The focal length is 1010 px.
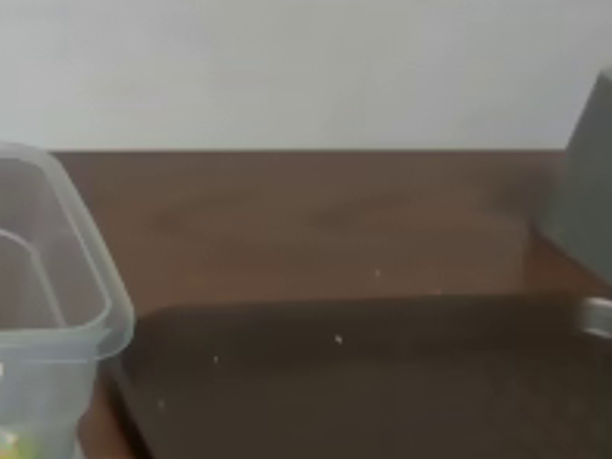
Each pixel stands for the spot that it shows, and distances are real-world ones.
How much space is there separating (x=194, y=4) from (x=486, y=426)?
31.6cm

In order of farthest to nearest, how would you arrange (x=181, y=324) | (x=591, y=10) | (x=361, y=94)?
(x=591, y=10)
(x=361, y=94)
(x=181, y=324)

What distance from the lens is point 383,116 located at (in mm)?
731

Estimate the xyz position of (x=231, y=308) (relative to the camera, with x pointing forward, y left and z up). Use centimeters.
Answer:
(46.5, 3.5, -3.6)

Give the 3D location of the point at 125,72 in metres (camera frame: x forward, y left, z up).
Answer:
(0.623, 0.112, 0.096)

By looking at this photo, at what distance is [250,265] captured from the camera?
1.774 feet

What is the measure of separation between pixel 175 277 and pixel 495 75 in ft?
1.112

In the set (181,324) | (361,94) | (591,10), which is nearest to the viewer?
(181,324)

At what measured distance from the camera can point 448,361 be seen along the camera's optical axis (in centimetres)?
49.1

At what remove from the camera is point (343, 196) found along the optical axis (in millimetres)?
652

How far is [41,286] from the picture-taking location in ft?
1.091

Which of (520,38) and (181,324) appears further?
(520,38)

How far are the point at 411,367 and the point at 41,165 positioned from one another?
0.212 m

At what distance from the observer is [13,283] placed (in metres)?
0.361

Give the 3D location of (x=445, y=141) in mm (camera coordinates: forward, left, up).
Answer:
(765, -93, 61)

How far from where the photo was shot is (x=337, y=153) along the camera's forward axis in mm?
719

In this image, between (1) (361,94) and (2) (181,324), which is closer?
(2) (181,324)

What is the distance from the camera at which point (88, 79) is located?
61.2cm

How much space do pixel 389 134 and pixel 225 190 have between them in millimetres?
163

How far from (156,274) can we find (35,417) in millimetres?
239

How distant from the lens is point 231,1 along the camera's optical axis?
0.637 meters

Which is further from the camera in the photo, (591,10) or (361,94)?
(591,10)

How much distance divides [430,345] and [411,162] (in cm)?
25.6
